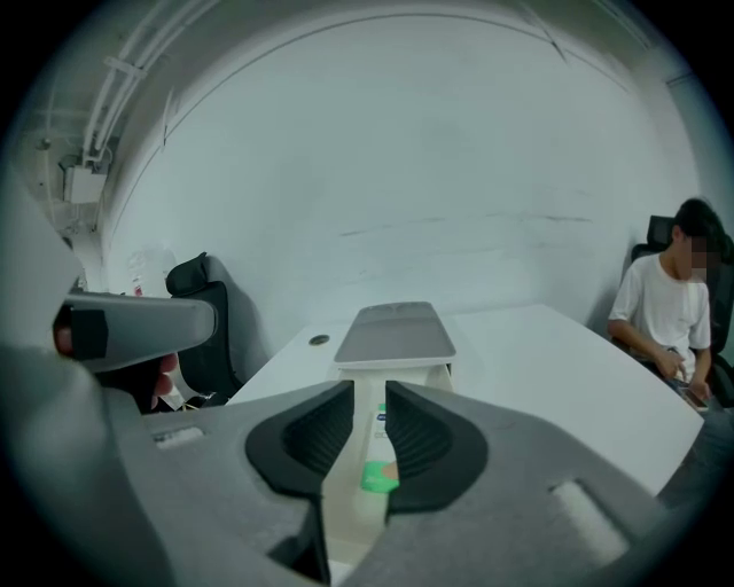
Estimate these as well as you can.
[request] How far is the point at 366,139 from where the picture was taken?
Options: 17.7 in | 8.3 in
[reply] 17.7 in
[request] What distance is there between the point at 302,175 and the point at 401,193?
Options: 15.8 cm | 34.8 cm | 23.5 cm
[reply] 34.8 cm
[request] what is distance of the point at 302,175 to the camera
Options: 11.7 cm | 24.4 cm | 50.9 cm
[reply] 50.9 cm
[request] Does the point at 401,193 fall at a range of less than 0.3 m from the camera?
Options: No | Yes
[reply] No
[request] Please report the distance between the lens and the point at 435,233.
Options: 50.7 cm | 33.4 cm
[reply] 50.7 cm
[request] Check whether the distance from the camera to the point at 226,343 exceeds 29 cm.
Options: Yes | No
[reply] Yes
